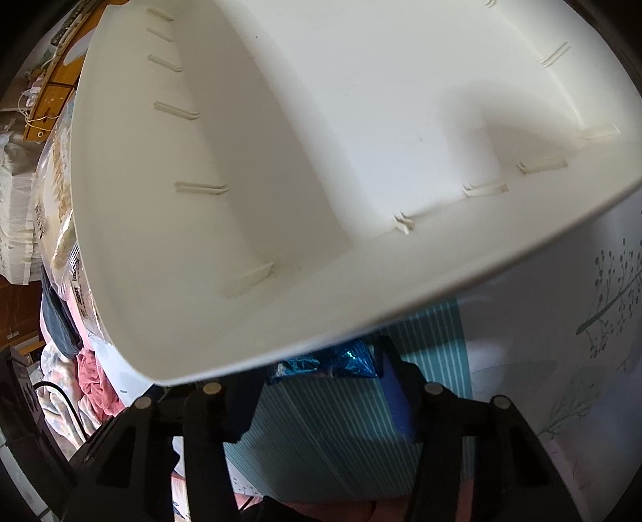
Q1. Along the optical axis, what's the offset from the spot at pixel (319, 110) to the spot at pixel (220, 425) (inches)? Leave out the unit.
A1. -1.5

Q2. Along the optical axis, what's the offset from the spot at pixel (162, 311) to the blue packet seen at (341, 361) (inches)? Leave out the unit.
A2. 2.1

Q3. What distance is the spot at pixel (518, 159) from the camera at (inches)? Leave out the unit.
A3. 3.4

